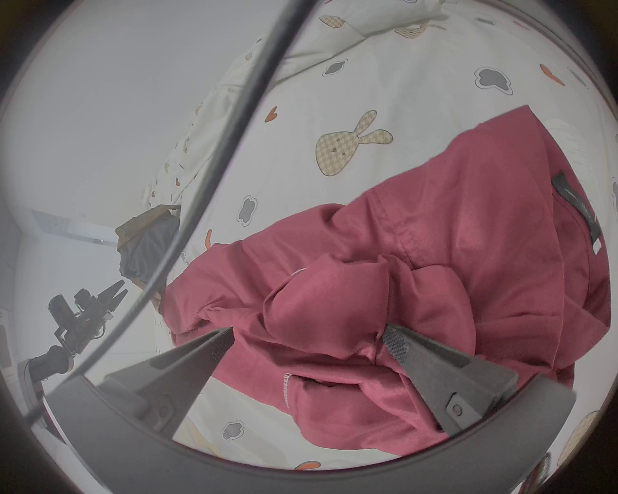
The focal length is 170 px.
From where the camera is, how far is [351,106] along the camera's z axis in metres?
0.15

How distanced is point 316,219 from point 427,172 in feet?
0.28

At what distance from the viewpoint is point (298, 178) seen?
183 millimetres

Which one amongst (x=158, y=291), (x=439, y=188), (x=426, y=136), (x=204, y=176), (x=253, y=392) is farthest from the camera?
(x=158, y=291)

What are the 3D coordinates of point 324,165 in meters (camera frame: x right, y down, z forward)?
(0.016, -0.086, 0.163)

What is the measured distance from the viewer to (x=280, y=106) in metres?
0.25

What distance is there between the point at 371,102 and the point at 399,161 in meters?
0.09

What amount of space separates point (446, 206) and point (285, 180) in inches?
6.73

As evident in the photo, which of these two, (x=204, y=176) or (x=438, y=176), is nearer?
(x=438, y=176)

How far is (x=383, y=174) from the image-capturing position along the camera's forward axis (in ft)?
0.41

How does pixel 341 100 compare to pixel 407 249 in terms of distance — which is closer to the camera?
pixel 407 249

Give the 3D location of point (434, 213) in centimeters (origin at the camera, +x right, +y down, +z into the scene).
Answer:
(7.1, -1.9, 8.0)

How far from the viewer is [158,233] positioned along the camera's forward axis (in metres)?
0.46

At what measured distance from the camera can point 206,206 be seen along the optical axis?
1.146 ft

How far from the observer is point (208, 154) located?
43.4 centimetres

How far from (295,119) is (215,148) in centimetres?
34.2

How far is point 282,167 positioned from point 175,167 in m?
0.77

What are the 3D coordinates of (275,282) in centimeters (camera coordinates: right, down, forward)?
(-3.1, 3.3, 15.4)

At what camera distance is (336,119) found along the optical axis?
6.47 inches

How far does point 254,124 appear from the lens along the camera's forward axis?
0.953ft

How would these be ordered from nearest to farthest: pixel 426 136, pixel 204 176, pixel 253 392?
pixel 426 136 < pixel 253 392 < pixel 204 176

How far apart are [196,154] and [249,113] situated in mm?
268

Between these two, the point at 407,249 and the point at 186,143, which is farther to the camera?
the point at 186,143
